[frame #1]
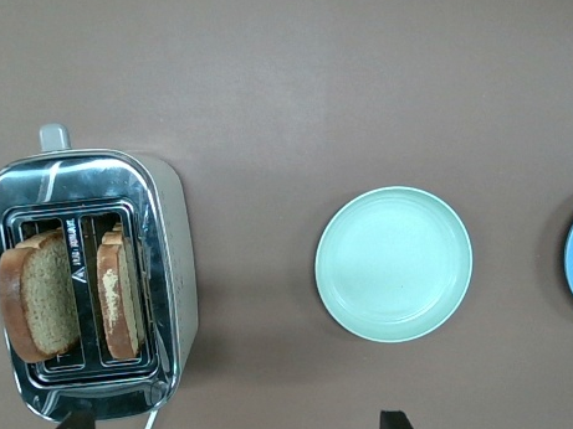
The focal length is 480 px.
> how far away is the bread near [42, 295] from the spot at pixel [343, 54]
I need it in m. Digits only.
0.429
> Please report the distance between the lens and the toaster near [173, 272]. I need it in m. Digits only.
0.447
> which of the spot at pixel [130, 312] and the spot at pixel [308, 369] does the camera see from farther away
spot at pixel [308, 369]
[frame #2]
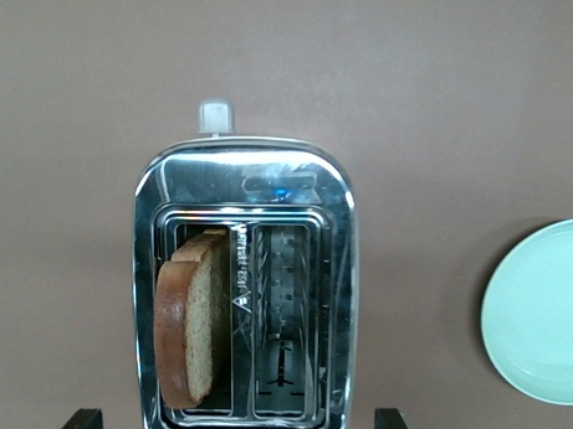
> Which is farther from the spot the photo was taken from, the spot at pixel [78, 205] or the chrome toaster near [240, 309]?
spot at pixel [78, 205]
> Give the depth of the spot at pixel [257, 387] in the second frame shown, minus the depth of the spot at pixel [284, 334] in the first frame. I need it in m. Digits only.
-0.282
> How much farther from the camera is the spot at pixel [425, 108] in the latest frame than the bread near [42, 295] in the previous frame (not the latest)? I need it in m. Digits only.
0.092
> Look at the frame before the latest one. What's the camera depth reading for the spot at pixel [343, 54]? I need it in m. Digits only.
0.596
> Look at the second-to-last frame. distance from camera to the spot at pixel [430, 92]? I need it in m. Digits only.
0.608
